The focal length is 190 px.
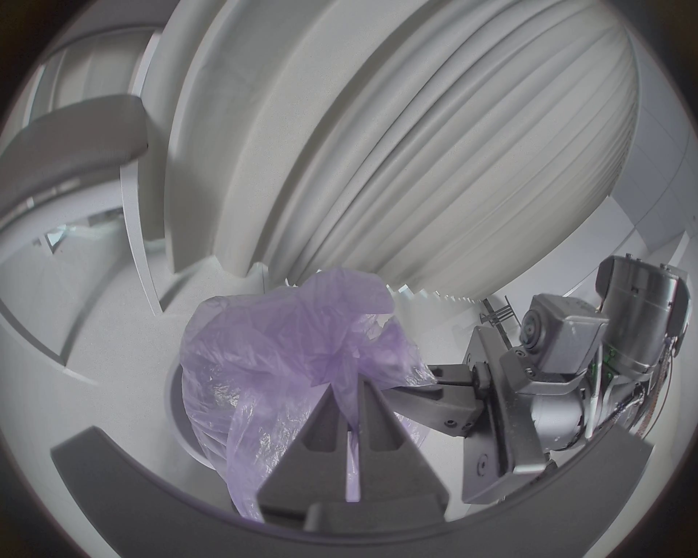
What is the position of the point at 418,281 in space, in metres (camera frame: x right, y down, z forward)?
(0.409, 0.013, 1.083)

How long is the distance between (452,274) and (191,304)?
1332 millimetres

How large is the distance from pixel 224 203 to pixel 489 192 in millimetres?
871

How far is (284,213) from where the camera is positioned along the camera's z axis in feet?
1.68

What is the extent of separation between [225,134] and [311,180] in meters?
0.23

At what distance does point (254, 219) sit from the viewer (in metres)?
0.42

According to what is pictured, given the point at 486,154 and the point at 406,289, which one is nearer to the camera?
the point at 486,154

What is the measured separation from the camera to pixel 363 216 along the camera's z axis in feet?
2.05

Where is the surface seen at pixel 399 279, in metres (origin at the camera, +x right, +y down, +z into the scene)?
(0.268, 0.002, 0.993)

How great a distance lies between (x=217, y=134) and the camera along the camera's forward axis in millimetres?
259

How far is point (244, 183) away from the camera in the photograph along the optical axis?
37.9 centimetres

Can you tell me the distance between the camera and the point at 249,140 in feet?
1.05

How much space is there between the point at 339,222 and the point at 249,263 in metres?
0.29

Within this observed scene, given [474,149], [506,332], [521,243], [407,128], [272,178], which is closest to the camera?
[407,128]

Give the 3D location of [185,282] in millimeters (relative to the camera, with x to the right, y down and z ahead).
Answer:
(-494, 9, 455)

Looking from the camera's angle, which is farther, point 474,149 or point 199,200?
point 474,149

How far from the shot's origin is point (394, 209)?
57.6 cm

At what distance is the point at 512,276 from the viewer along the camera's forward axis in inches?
74.22

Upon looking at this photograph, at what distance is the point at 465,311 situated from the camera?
1801 millimetres

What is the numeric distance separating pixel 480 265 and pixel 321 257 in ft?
3.89

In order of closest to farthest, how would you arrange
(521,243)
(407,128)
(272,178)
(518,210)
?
(407,128) → (272,178) → (518,210) → (521,243)

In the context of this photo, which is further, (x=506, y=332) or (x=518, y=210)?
(x=506, y=332)

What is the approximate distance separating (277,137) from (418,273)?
35.53 inches
